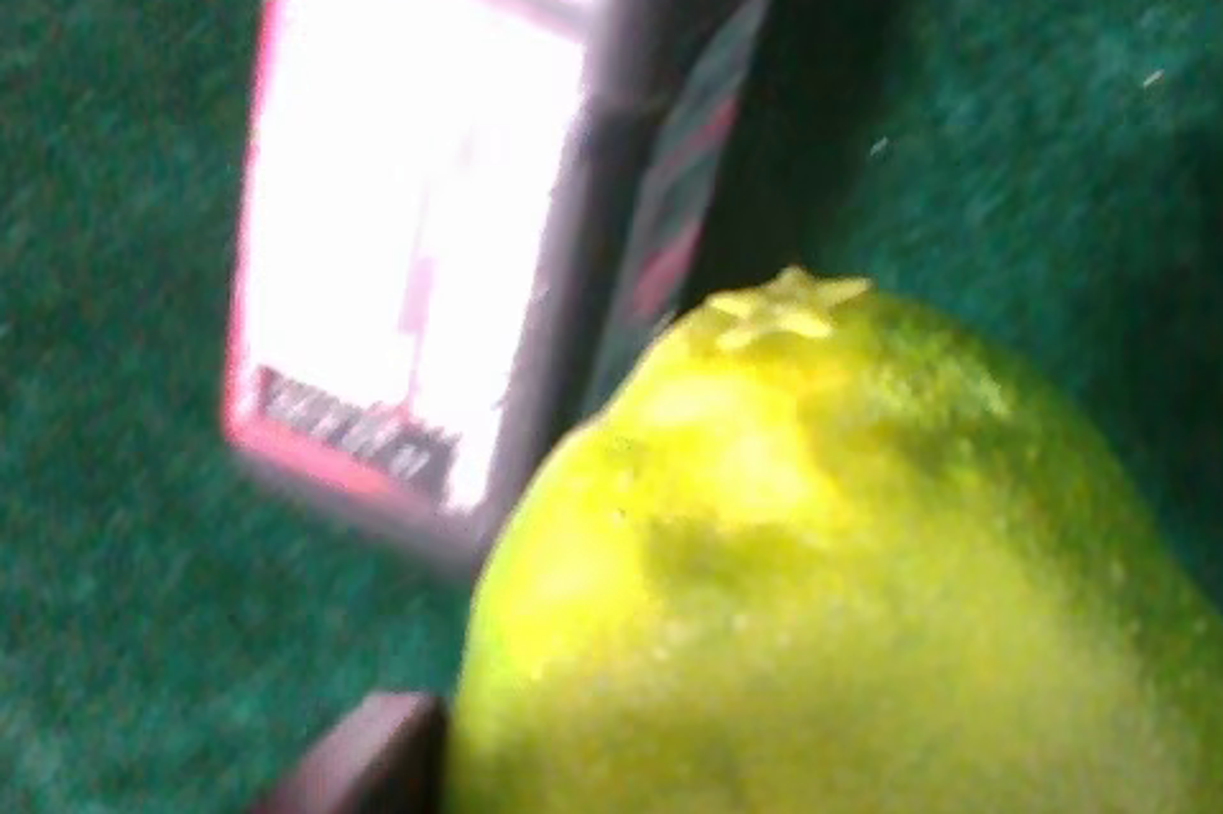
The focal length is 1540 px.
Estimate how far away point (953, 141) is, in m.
0.19
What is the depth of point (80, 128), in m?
0.21
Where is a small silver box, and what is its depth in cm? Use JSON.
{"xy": [453, 182], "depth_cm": 15.6}
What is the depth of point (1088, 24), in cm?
17.7
